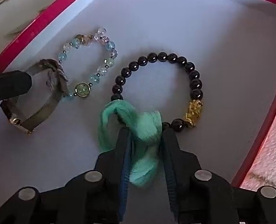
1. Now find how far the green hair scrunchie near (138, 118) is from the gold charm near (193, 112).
3.5 cm.
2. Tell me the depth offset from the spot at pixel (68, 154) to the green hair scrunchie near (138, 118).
-2.0 cm.
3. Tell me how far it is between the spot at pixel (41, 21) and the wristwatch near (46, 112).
10.1 cm.
